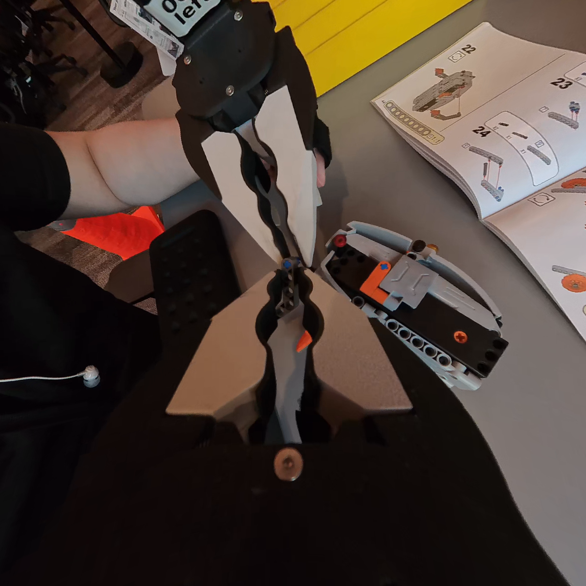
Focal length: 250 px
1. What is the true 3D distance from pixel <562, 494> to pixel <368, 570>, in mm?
204 millimeters
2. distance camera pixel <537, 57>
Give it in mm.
210 millimeters
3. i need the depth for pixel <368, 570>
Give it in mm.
38 millimeters
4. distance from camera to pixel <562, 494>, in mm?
149 millimeters
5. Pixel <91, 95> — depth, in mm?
2151 millimeters
